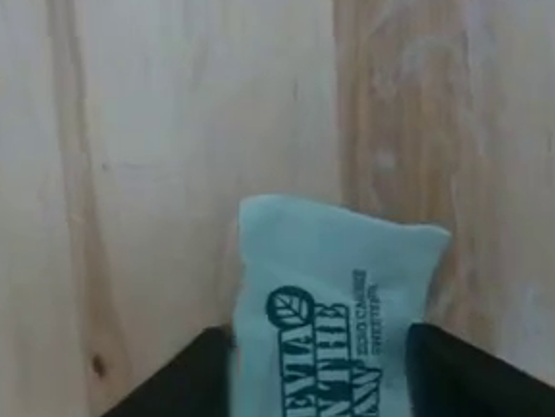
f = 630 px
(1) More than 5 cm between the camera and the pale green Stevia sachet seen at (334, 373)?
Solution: Yes.
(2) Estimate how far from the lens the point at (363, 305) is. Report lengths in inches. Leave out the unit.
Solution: 4.0
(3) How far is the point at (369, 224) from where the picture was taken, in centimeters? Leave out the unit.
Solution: 10.5
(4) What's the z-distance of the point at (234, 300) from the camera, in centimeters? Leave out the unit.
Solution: 10.7
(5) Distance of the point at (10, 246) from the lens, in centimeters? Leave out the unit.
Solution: 10.5
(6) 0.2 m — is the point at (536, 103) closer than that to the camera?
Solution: Yes.
